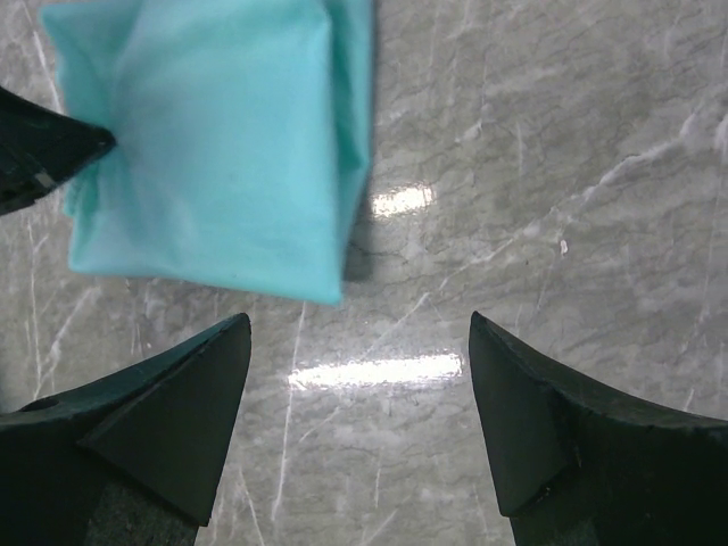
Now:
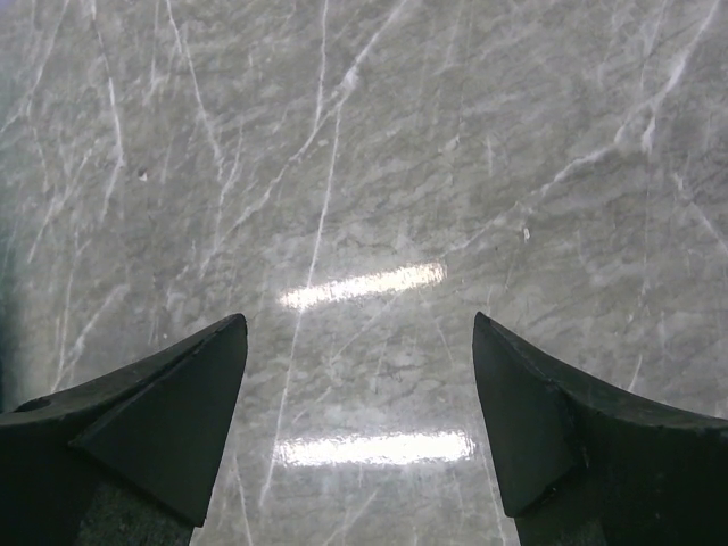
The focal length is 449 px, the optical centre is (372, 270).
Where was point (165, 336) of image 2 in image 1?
[149, 345]
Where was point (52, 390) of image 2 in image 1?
[35, 397]
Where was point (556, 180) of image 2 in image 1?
[603, 182]
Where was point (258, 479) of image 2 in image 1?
[268, 494]
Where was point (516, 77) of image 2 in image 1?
[556, 45]
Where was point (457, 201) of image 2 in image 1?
[480, 205]
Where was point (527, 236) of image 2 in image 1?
[564, 249]
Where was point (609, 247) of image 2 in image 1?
[663, 266]
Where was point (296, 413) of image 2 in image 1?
[303, 432]
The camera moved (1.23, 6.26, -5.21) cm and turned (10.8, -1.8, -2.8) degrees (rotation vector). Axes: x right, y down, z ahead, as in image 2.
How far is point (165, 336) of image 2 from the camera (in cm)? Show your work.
Match in image 1: (149, 345)
Lens distortion: small
Corrected for the turn = (149, 345) rotated by (-10.8, 1.8, 2.8) degrees = (150, 423)
Shift in y = 423 - 336 = 87 px
Pixels from centre = 423 - 270 = 153 px
Depth = (focal length * move down - pixels from centre * move ahead) / shift = (449 * 6.26 - 153 * (-5.21)) / 87 = (2810.74 - (-797.13)) / 87 = 3607.87 / 87 = 41.5 cm
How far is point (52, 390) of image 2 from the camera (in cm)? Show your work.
Match in image 1: (35, 397)
Lens distortion: small
Corrected for the turn = (35, 397) rotated by (-10.8, 1.8, 2.8) degrees = (26, 473)
Shift in y = 473 - 390 = 83 px
Pixels from centre = 473 - 270 = 203 px
Depth = (focal length * move down - pixels from centre * move ahead) / shift = (449 * 6.26 - 203 * (-5.21)) / 83 = (2810.74 - (-1057.63)) / 83 = 3868.37 / 83 = 46.6 cm
